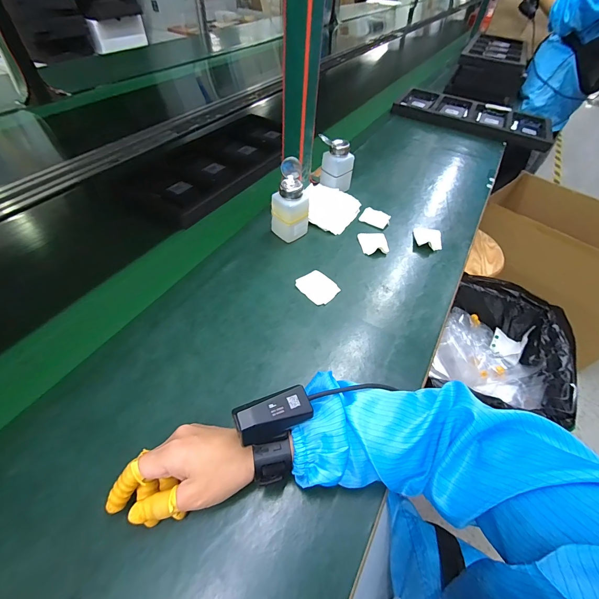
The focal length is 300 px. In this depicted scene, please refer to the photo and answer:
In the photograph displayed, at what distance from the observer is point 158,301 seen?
45.0 centimetres

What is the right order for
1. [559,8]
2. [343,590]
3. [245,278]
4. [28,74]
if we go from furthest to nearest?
[559,8], [28,74], [245,278], [343,590]

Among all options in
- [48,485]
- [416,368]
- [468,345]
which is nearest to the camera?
[48,485]

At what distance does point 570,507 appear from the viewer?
18.6 cm

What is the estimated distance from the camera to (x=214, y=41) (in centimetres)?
209.3

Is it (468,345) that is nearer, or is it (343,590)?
(343,590)

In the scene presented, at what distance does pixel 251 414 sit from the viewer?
254mm

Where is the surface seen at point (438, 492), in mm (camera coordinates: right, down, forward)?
(123, 171, 265)

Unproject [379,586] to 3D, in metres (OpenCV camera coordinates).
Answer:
(0.112, 0.404, 0.421)

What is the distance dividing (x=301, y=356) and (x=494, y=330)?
0.588 metres

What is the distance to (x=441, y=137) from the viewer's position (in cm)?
87.4

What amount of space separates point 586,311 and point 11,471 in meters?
1.514

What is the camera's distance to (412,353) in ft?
1.386

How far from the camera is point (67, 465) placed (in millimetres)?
312

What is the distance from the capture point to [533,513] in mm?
201

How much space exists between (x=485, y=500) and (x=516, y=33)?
1.951 meters

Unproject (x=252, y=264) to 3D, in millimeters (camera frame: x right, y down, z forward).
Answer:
(-80, -59, 506)

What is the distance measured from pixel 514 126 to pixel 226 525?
4.041ft

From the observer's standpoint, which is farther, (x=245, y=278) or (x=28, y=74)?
(x=28, y=74)

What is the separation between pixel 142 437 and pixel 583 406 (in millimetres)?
1449

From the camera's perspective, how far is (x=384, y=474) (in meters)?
0.287

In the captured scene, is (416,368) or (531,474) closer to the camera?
(531,474)

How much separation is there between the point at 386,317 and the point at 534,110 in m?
1.195
